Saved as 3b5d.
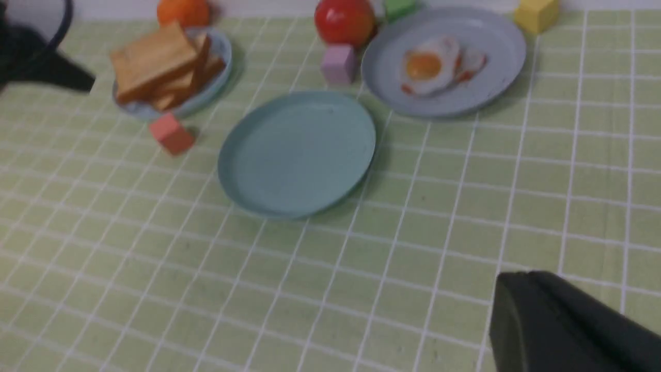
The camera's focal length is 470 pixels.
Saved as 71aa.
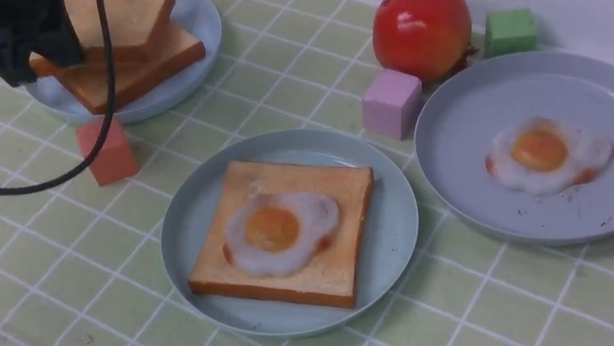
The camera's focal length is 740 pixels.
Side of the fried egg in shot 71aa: right.
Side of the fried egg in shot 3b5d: right.
